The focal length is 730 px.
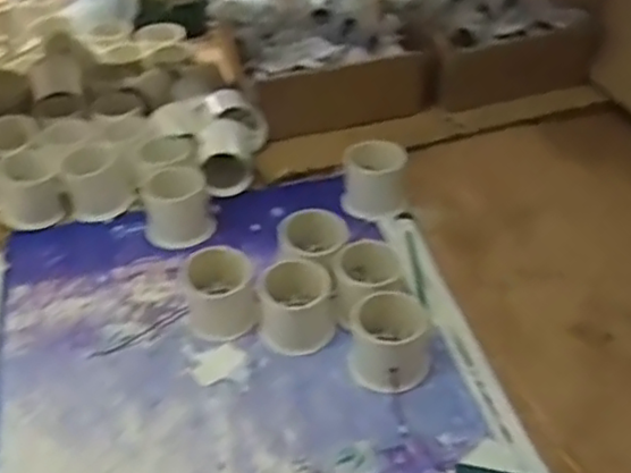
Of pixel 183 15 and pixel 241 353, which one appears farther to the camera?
pixel 183 15

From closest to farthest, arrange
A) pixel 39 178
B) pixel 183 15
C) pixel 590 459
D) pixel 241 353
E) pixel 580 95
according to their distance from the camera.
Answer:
pixel 590 459
pixel 241 353
pixel 39 178
pixel 580 95
pixel 183 15

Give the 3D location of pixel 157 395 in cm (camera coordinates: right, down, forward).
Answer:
(-11.5, 11.5, 52.2)

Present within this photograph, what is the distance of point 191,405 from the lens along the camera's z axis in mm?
512

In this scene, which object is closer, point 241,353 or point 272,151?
point 241,353

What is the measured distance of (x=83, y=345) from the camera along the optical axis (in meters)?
0.558

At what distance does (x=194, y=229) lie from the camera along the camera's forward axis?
64.8cm

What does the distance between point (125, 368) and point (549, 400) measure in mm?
309

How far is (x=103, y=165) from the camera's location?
66.6cm

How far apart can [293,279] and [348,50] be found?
28.9cm

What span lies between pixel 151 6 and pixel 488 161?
1.656ft

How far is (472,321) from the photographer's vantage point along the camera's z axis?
0.569m

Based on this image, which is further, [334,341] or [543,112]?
[543,112]

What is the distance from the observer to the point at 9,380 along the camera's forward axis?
1.734ft

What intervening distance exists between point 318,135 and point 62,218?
312mm

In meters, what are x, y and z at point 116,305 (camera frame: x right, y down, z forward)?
(-0.160, 0.056, 0.584)

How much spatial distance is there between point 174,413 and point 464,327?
227mm

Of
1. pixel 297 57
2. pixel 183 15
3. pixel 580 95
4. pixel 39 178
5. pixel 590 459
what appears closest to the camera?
pixel 590 459

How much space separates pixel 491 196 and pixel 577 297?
0.492 feet

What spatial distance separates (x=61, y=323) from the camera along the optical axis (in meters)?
0.571

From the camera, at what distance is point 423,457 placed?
0.476 meters

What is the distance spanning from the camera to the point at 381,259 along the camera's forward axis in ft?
1.871

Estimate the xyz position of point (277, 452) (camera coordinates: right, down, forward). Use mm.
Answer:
(-26, 144, 482)
